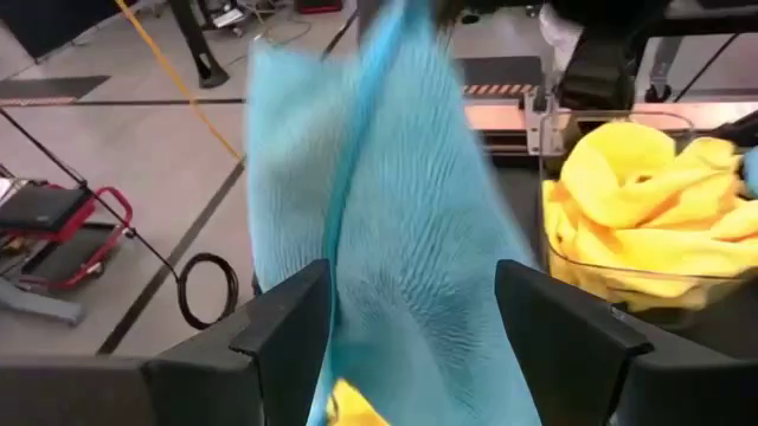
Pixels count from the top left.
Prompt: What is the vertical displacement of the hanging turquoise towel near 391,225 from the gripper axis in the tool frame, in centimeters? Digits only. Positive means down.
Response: -0.9

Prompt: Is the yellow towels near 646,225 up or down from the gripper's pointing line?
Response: down

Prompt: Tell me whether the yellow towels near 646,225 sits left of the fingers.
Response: no

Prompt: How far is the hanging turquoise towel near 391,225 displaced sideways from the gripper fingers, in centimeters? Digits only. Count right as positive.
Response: -0.7

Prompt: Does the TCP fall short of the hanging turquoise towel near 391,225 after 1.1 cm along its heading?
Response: yes

